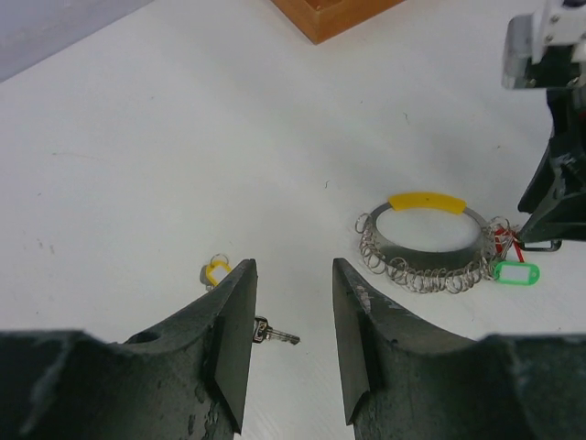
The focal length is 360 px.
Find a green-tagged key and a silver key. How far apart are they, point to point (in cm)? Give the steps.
Green-tagged key: pixel (509, 272), depth ~ 35.4 cm
Silver key: pixel (265, 332), depth ~ 33.3 cm
Offset in the image plane ~ 24.7 cm
Depth offset = 35.4 - 33.3 = 2.1 cm
Distance = sqrt(offset in the image plane**2 + depth offset**2) = sqrt(24.7**2 + 2.1**2) = 24.8 cm
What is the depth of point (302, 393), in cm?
31.3
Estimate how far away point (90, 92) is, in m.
0.447
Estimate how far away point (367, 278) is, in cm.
35.6
